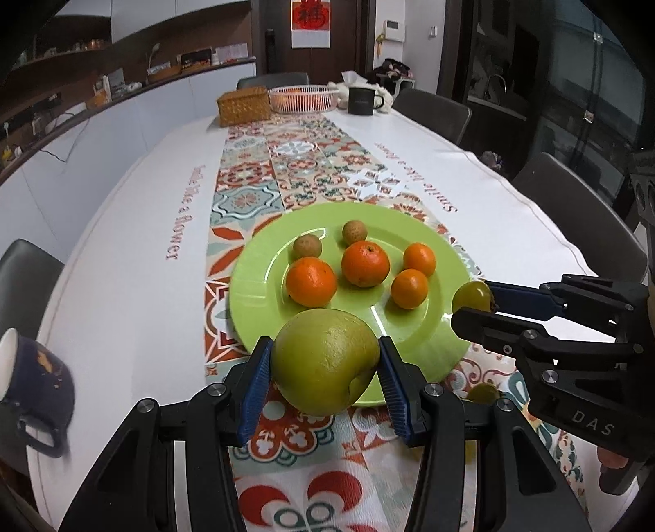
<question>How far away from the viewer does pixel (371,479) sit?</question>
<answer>0.124 m</answer>
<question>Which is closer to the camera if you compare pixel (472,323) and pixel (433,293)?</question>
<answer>pixel (472,323)</answer>
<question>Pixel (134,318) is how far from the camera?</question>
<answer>0.200 m</answer>
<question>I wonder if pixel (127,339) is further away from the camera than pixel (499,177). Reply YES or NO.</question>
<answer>NO</answer>
